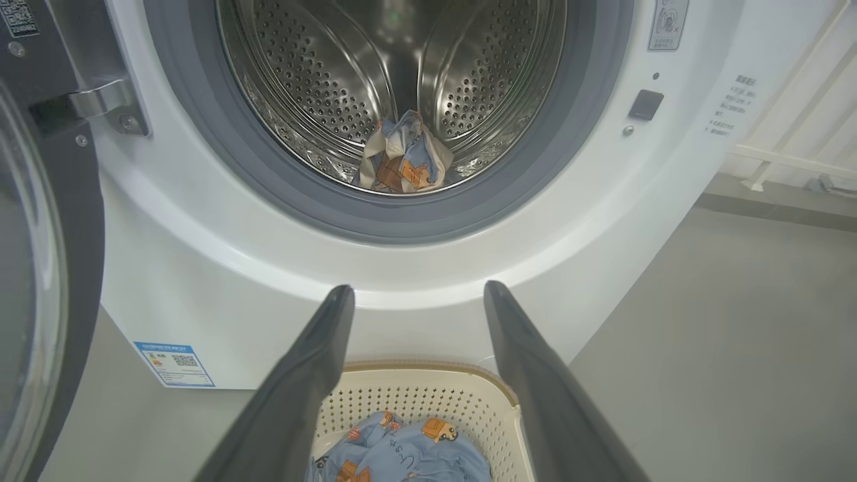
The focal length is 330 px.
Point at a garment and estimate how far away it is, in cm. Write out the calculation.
Position in the image: (406, 161)
Edges: (367, 142), (446, 168)
Span in the image = sqrt((446 - 367)^2 + (168 - 142)^2) = 83 px
Physical span: about 10.3 cm
Depth = focal length * physical span / span in the image = 330 * 10.3 / 83 = 41.0 cm
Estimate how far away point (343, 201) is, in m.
0.322
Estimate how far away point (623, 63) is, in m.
0.241
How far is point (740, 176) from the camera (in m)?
1.308
